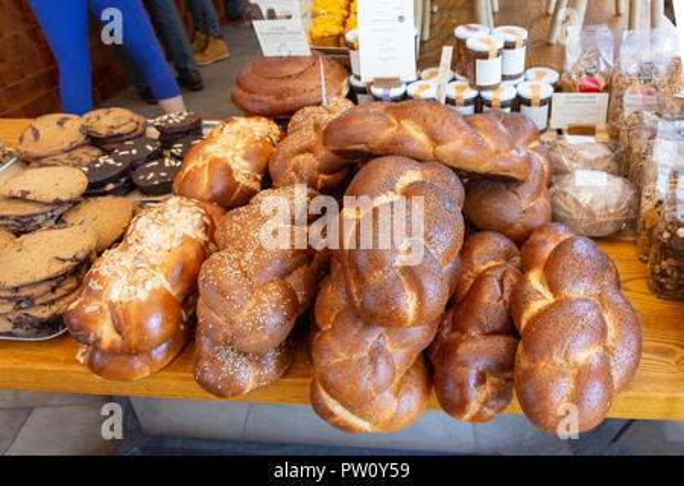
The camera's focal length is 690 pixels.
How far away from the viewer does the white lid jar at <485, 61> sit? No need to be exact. About 107 centimetres
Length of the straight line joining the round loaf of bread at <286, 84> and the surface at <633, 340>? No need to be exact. About 68 centimetres
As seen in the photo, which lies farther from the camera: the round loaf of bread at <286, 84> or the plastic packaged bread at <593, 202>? The round loaf of bread
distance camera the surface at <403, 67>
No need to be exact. About 100 centimetres
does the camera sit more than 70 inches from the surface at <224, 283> No
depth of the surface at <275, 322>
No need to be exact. About 78 centimetres
